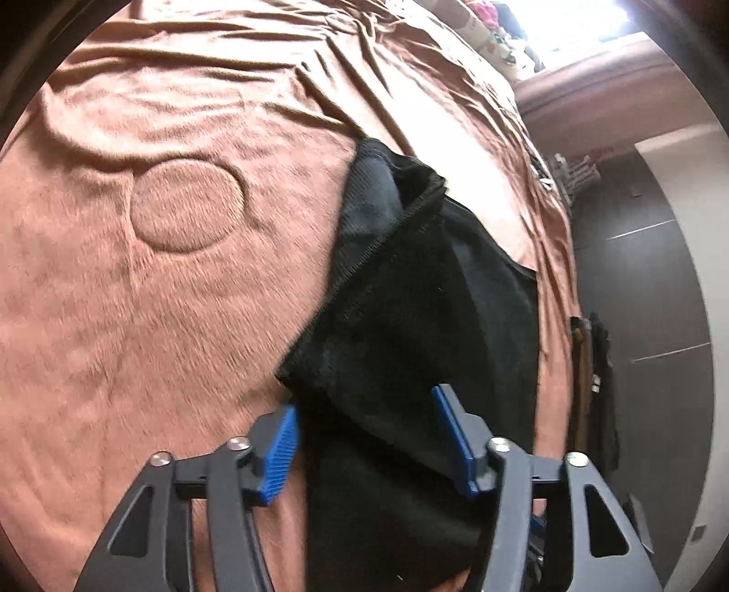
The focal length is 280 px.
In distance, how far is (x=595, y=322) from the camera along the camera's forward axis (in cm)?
42.7

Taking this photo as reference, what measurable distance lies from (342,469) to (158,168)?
0.163 m

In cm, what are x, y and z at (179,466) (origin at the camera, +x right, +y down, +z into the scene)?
(-5.7, 4.6, 6.2)

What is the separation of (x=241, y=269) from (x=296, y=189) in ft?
0.188

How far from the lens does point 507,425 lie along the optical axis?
0.212 m

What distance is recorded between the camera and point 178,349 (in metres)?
0.087

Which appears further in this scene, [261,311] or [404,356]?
[404,356]

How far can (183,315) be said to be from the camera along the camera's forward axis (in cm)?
9.1

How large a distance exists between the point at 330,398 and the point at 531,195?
1.851 ft

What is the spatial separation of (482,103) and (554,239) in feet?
1.104

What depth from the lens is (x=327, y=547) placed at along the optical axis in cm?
9.9

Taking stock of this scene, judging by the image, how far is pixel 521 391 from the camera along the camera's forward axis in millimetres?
240

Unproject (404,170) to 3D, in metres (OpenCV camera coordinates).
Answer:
(0.026, -0.098, 0.171)

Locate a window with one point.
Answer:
[587, 27]

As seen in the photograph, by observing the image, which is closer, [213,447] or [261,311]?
[213,447]

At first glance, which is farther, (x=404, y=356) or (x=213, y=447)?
(x=404, y=356)

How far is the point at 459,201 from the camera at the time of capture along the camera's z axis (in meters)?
0.258

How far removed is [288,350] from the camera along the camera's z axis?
4.45 inches
